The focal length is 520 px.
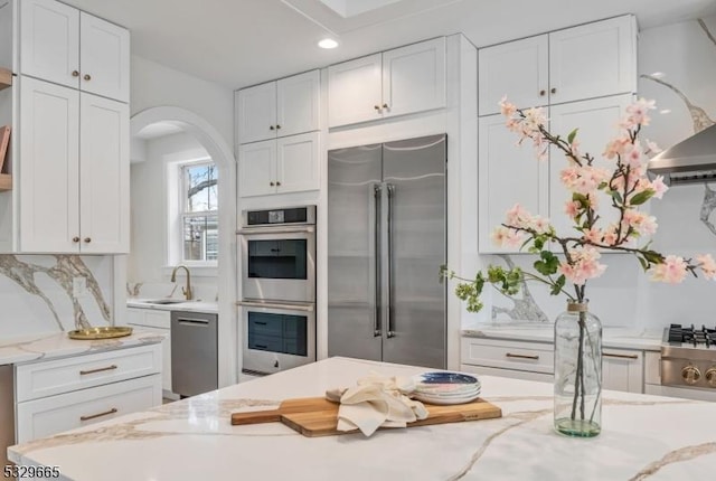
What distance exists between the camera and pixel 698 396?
240 cm

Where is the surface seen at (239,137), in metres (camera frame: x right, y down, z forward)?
(-0.94, -0.82, 4.13)

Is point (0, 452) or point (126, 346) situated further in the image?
point (126, 346)

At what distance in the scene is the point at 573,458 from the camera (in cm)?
109

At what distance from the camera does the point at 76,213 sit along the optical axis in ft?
8.98

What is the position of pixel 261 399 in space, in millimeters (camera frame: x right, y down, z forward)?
(-281, 462, 1504)

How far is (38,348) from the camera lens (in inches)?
96.5

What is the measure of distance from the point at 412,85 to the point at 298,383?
219cm

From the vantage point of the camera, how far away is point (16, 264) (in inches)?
111

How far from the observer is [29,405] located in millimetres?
2295

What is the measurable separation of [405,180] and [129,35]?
73.1 inches

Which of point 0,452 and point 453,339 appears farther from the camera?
point 453,339

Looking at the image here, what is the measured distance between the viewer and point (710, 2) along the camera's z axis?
108 inches

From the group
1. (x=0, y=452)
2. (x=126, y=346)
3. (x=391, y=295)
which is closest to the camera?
(x=0, y=452)

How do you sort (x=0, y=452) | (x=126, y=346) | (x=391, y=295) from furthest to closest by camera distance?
1. (x=391, y=295)
2. (x=126, y=346)
3. (x=0, y=452)

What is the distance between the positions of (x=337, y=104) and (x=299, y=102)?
0.36 m

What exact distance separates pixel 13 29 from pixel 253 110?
5.82 feet

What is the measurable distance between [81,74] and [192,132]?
47.8 inches

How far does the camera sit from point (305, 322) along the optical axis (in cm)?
369

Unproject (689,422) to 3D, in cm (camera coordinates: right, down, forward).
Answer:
(85, 47, 133)

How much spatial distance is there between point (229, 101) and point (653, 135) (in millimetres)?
3022

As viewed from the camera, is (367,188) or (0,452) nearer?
(0,452)

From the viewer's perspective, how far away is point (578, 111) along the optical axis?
301cm
